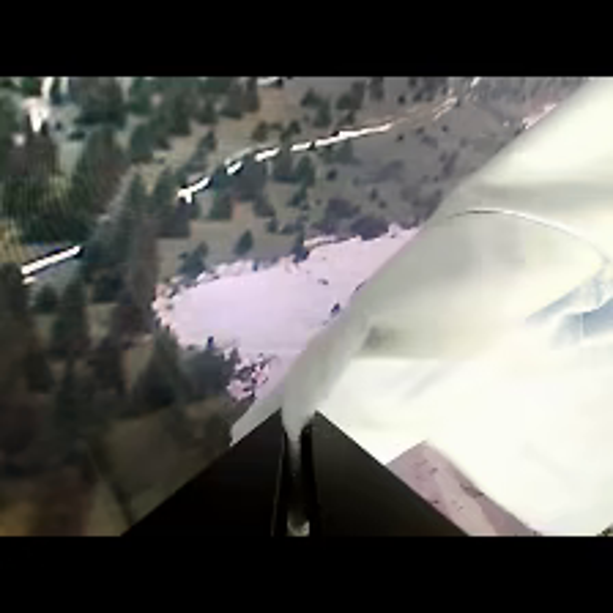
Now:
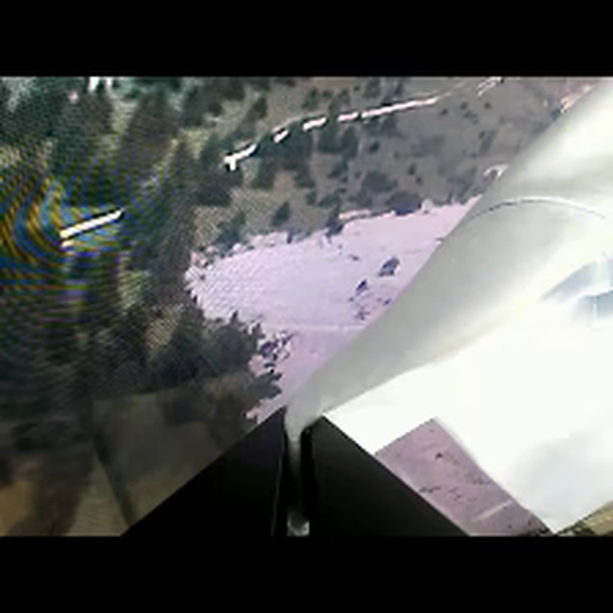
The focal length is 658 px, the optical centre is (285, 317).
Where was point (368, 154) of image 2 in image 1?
[326, 182]
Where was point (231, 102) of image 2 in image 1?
[178, 138]
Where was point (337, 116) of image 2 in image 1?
[290, 146]
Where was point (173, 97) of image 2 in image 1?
[120, 135]
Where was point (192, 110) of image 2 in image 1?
[141, 147]
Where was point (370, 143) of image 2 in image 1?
[327, 171]
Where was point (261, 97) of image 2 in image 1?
[209, 131]
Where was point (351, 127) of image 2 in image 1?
[306, 156]
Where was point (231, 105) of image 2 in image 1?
[179, 140]
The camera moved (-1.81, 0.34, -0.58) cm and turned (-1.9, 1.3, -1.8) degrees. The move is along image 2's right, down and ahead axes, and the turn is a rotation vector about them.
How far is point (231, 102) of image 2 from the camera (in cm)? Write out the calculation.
In image 1: (178, 138)
Lens distortion: small
Corrected for the turn = (178, 138) rotated by (1.9, -1.3, 1.8) degrees = (168, 110)
Parallax in x = 168 - 231 = -63 px
Pixels from centre = 168 - 285 = -117 px
Depth = (focal length × move right - pixels from centre × move ahead) / parallax = (658 × (-1.81) - (-117) × (-0.58)) / (-63) = (-1190.98 - 67.86) / (-63) = -1258.84 / (-63) = 20.0 cm
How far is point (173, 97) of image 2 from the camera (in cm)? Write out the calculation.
In image 1: (120, 135)
Lens distortion: small
Corrected for the turn = (120, 135) rotated by (1.9, -1.3, 1.8) degrees = (109, 105)
Parallax in x = 109 - 173 = -64 px
Pixels from centre = 109 - 285 = -176 px
Depth = (focal length × move right - pixels from centre × move ahead) / parallax = (658 × (-1.81) - (-176) × (-0.58)) / (-64) = (-1190.98 - 102.08) / (-64) = -1293.06 / (-64) = 20.2 cm
